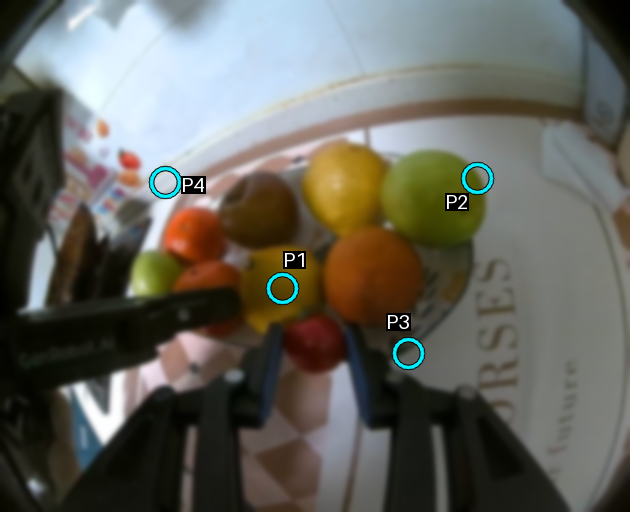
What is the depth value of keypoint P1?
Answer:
The picture puts keypoint P1 at a depth of 127 millimeters.
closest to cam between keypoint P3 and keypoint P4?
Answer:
In the depth comparison of keypoint P3 and keypoint P4, the closer one is keypoint P3.
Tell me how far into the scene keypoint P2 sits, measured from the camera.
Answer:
The camera depth at keypoint P2 is 95 millimeters.
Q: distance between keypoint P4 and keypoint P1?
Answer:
In the real scene, keypoint P4 and keypoint P1 are separated by 426 millimeters, point to point.
